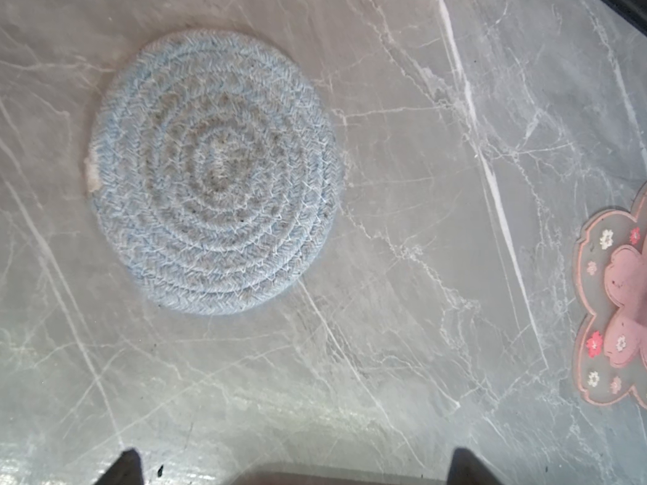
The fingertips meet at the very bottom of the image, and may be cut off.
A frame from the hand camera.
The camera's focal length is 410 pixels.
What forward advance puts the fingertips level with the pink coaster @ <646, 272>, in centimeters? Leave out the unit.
18.0
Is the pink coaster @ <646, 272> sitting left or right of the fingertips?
right
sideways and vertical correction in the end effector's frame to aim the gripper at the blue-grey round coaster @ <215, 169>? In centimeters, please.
left: 3.2, then up: 3.5
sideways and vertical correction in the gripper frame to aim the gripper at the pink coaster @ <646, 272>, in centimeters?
right: 24.3, then down: 5.9
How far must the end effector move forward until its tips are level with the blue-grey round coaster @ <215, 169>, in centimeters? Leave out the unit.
10.3
